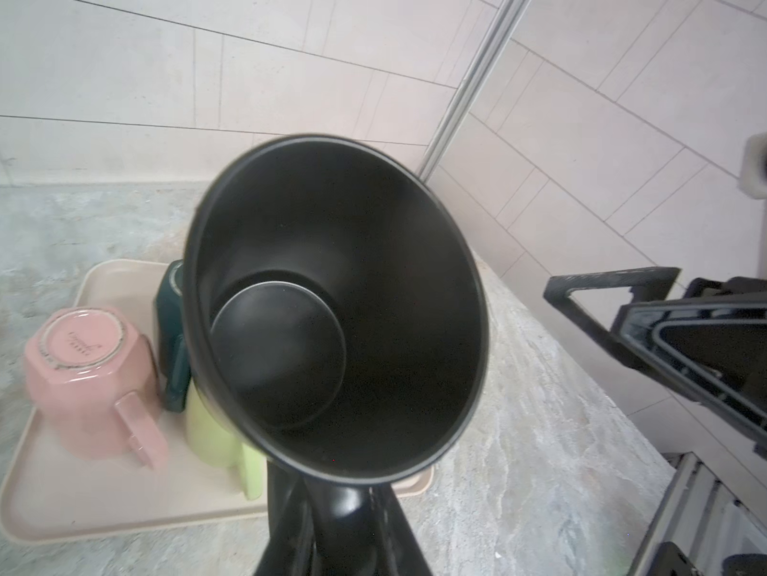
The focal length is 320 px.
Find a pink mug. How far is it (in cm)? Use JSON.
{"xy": [91, 377], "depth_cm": 21.1}
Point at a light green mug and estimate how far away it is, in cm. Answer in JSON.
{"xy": [213, 440], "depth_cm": 26.5}
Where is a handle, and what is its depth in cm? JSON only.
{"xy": [148, 442], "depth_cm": 24.3}
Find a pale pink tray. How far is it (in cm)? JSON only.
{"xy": [65, 498], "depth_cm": 25.3}
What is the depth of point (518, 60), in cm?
63.0
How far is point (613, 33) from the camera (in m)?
0.52
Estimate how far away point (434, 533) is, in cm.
33.2
